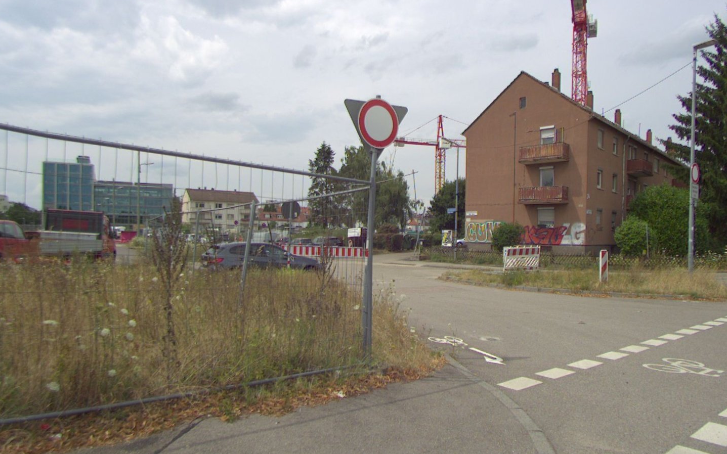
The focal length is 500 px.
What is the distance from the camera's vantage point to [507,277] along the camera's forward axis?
1644 centimetres

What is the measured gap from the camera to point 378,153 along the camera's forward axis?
61.9 metres

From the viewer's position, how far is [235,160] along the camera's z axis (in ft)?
13.4

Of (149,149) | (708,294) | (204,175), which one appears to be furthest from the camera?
(708,294)

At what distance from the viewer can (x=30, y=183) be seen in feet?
10.4

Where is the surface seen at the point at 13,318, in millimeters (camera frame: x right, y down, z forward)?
(-2325, 588, 3339)

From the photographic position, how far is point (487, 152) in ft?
126

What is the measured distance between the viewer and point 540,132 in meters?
35.7

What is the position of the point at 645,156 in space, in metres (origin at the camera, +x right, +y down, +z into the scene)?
(22.11, -5.28, 39.34)

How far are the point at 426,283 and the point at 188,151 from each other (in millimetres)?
14253

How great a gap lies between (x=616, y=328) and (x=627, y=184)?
34.8 meters

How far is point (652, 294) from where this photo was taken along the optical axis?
13.6 meters

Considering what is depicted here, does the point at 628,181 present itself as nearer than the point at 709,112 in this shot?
No

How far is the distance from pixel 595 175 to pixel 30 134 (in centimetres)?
3577

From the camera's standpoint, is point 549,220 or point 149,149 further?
point 549,220

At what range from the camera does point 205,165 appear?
155 inches

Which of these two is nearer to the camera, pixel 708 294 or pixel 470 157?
pixel 708 294

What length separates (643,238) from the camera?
3029cm

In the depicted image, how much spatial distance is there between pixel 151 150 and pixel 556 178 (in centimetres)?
3462

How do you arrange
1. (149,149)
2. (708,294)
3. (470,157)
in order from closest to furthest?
(149,149), (708,294), (470,157)

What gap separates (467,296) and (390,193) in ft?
143

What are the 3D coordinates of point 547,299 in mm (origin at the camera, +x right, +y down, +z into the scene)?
(4826, 1820, 13084)

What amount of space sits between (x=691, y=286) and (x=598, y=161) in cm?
2295
